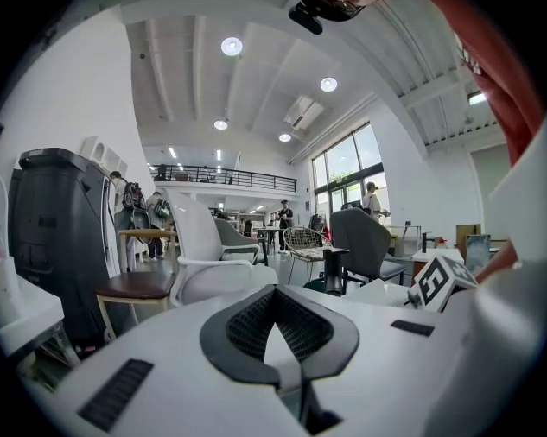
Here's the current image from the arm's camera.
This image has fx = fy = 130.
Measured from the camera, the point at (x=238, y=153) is 5832 millimeters away.
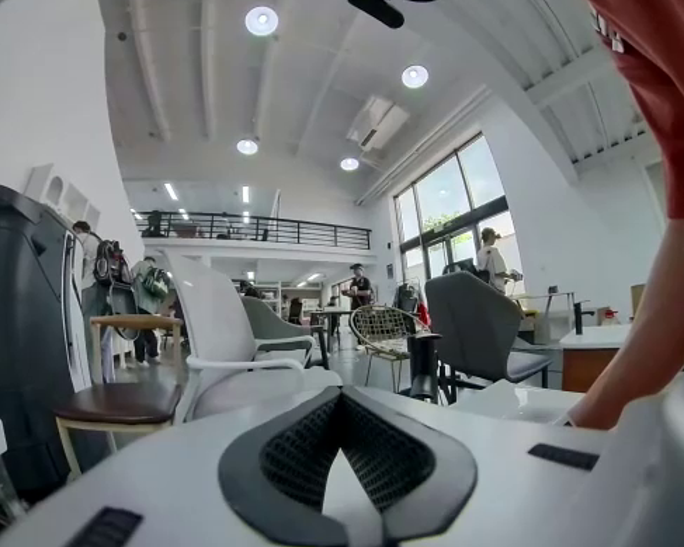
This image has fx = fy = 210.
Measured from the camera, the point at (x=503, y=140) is 2983 millimeters away.
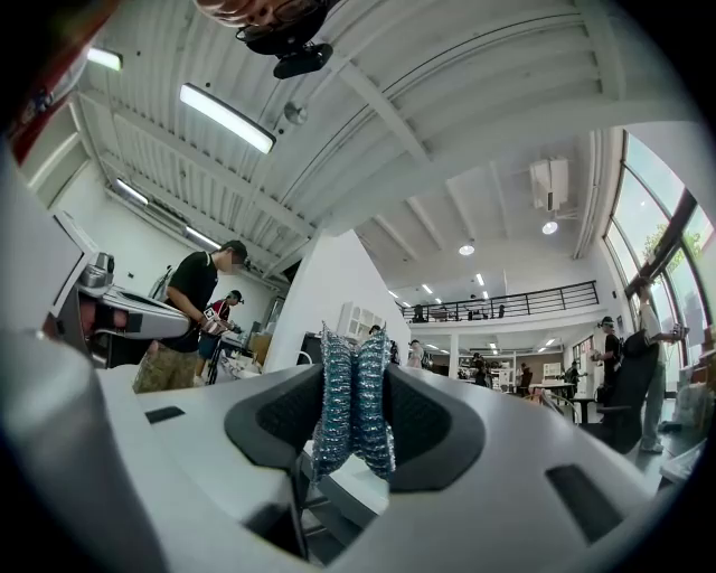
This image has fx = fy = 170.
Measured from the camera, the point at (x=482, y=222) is 5040 millimeters away.
